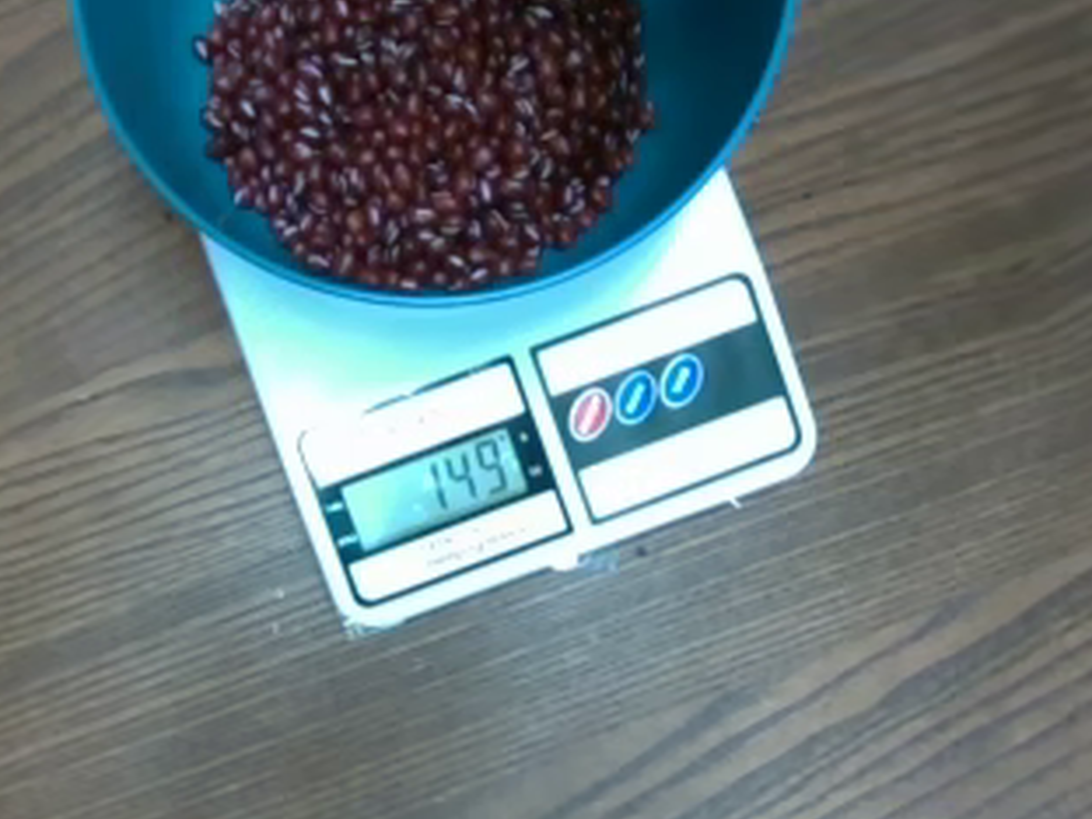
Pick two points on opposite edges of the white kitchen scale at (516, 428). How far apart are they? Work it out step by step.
True size ≈ 15.1 cm
Edges: (278, 442), (763, 281)
Size in the image = √((763 − 278)² + (442 − 281)²) = 511 px
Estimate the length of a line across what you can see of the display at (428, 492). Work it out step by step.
True size ≈ 5.2 cm
Edges: (354, 520), (518, 459)
Size in the image = √((518 − 354)² + (520 − 459)²) = 175 px
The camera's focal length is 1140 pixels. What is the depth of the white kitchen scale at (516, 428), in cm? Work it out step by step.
Depth = focal length × true size / size in the image = 1140 × 15.1 / 511 = 33.7 cm
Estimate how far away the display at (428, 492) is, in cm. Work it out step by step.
Depth = focal length × true size / size in the image = 1140 × 5.2 / 175 = 33.9 cm
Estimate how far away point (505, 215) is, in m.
0.304
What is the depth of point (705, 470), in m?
0.339
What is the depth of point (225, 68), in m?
0.311
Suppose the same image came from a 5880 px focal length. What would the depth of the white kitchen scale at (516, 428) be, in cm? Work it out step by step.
Depth = focal length × true size / size in the image = 5880 × 15.1 / 511 = 173.8 cm
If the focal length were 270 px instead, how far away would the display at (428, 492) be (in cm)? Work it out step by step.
Depth = focal length × true size / size in the image = 270 × 5.2 / 175 = 8.0 cm
